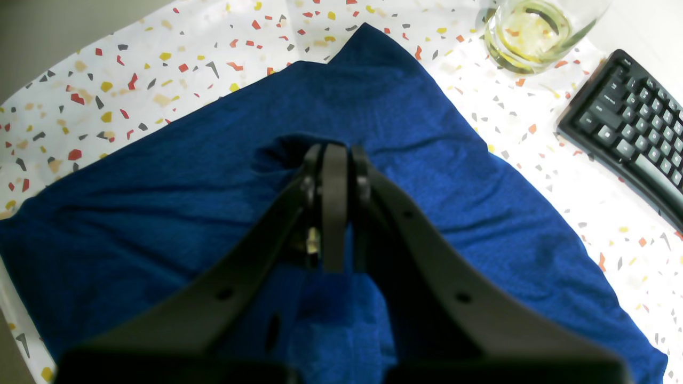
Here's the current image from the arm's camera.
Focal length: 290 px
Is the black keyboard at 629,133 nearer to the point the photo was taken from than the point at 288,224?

no

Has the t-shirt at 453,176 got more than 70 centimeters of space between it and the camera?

no

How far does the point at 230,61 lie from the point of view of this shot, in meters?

approx. 0.340 meters

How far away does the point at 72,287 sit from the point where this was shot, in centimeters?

approx. 27.5 centimeters

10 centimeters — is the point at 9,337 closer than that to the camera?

no

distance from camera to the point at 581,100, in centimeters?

approx. 33.7 centimeters

